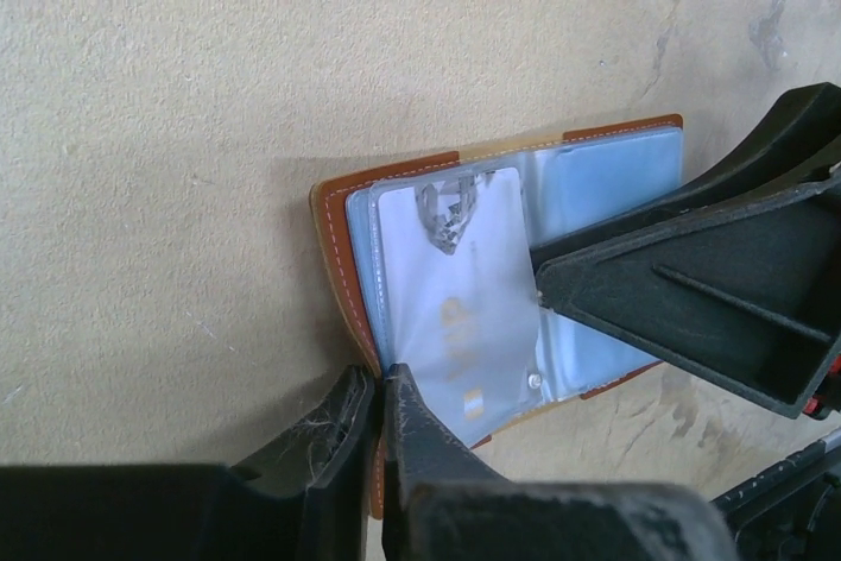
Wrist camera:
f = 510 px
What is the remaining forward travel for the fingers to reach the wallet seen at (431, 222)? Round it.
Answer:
approximately 3 cm
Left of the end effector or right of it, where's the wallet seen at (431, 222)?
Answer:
right
